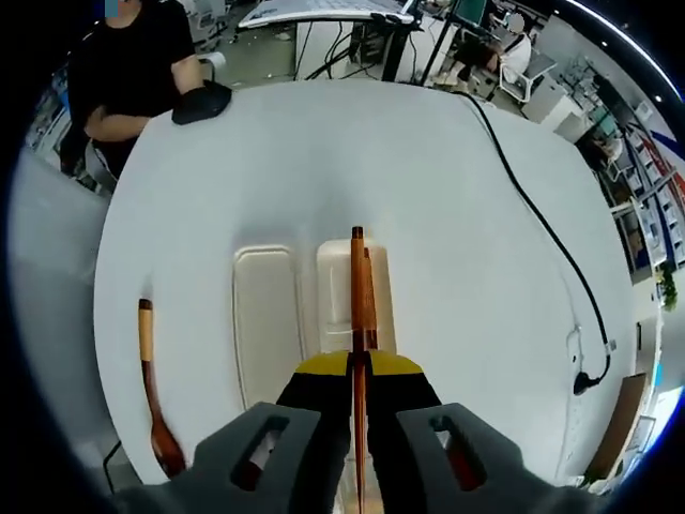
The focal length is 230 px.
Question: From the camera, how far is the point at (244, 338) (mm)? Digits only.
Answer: 149

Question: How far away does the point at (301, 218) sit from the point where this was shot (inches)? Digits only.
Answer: 7.5

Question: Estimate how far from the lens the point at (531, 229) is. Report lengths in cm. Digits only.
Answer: 22.9

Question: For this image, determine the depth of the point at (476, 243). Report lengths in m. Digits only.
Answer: 0.206

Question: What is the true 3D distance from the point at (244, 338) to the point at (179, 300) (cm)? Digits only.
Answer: 7.1

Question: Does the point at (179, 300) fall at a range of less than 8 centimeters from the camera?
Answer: no

